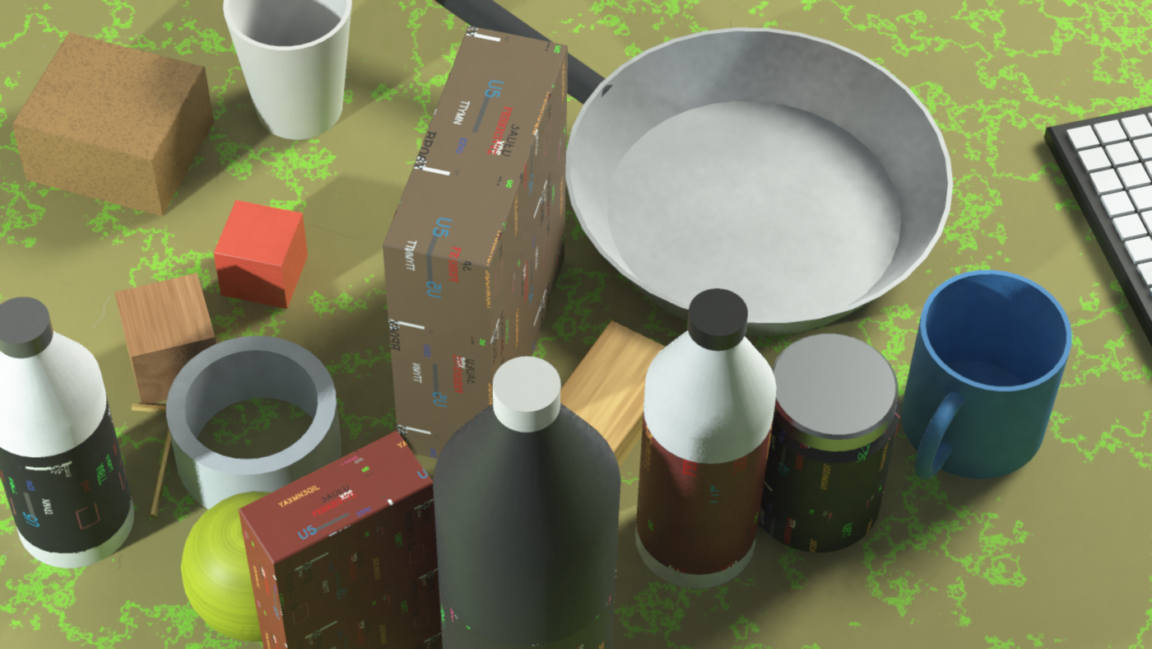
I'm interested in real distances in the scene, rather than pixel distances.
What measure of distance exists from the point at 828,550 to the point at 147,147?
484 millimetres

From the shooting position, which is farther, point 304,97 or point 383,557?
point 304,97

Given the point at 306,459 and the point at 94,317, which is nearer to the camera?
the point at 306,459

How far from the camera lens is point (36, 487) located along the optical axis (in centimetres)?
129.6

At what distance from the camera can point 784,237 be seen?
1509 mm

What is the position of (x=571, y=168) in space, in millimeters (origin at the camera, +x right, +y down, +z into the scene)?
(-3, -97, 1488)

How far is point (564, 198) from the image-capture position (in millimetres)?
1448

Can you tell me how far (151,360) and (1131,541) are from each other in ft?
1.889

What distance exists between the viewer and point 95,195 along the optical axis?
4.993ft

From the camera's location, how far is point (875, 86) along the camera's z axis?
1545 millimetres

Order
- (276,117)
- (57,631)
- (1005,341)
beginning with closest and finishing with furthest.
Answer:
1. (57,631)
2. (1005,341)
3. (276,117)

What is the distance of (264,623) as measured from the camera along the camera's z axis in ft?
4.141

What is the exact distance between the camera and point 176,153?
1512mm

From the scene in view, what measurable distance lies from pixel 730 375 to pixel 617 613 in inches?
7.56

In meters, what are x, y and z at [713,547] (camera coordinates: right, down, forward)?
(0.076, 0.123, 1.326)

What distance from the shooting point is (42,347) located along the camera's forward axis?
1.233 metres

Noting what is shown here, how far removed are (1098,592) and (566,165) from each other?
1.351ft
